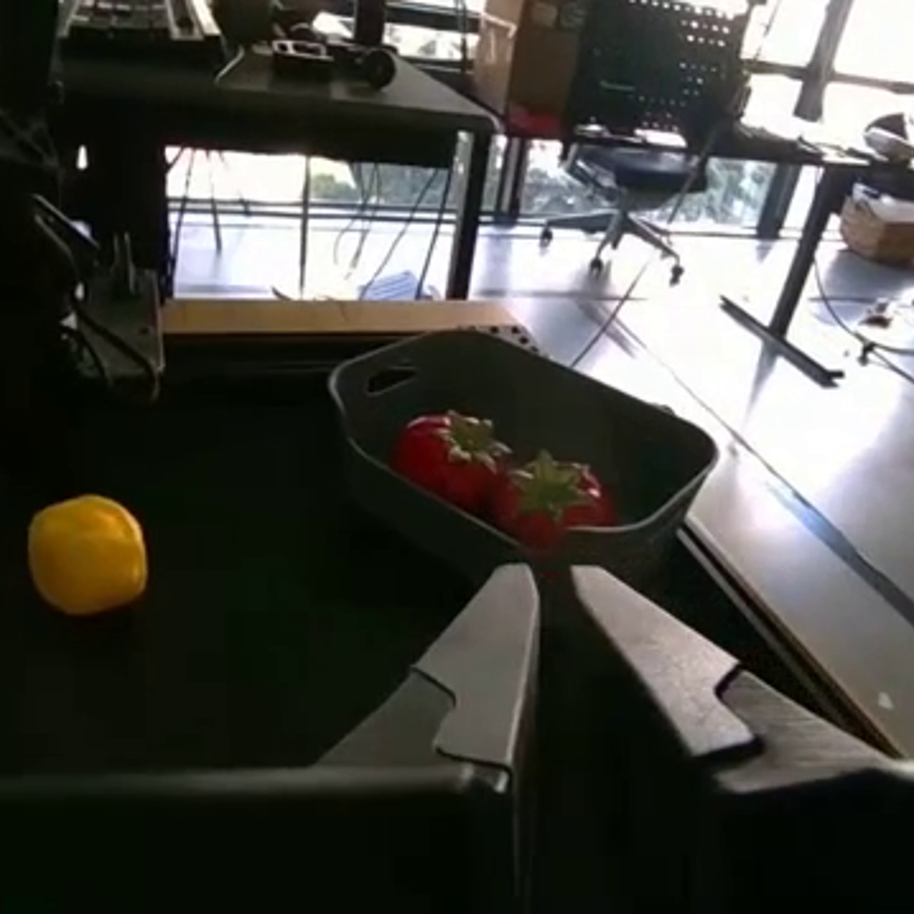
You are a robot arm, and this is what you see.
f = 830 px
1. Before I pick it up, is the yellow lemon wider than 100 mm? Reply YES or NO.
NO.
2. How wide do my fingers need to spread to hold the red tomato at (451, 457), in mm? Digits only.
61
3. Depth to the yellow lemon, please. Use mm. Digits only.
379
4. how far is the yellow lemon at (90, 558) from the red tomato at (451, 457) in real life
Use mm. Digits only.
184
